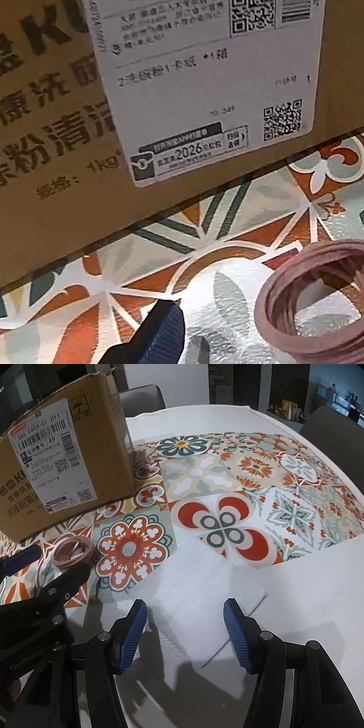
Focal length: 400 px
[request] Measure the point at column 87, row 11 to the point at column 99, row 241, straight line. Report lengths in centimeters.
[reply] 10.0 centimeters
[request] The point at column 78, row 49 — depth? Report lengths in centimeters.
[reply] 10.6 centimeters
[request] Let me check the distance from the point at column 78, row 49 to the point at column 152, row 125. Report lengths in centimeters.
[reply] 3.7 centimeters
